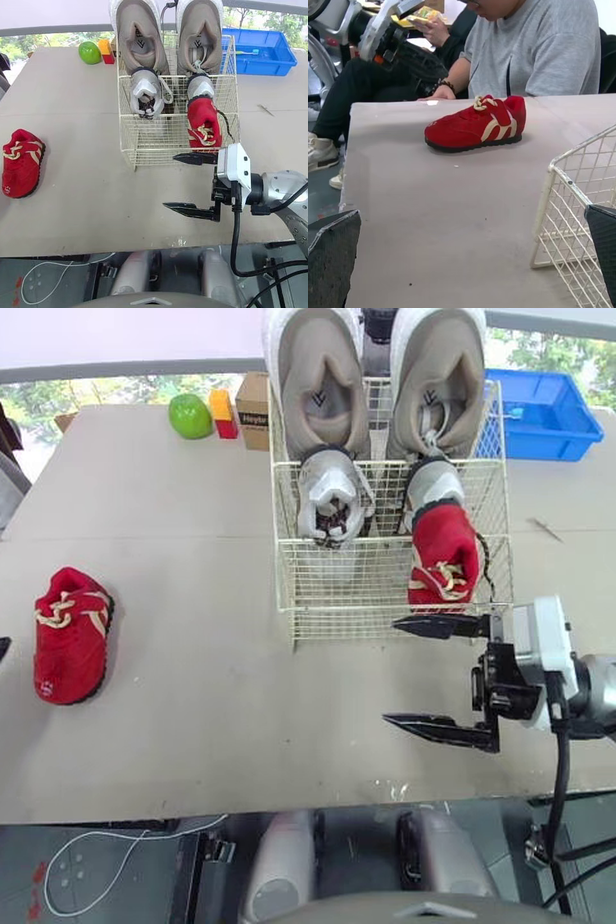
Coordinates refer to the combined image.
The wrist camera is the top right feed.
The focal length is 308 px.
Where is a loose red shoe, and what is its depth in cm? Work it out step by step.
Location: (475, 123)
Edge pixels: (424, 131), (526, 114)
Size in the image = √((526 − 424)² + (131 − 114)²) = 103 px
Physical size ≈ 15.5 cm
Distance = focal length × physical size / size in the image = 308 × 15.5 / 103 = 46.3 cm
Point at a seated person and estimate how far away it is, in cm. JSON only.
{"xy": [534, 42], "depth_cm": 80.0}
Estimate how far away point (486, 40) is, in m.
0.936
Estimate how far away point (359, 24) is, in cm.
39.8
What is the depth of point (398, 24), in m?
0.413
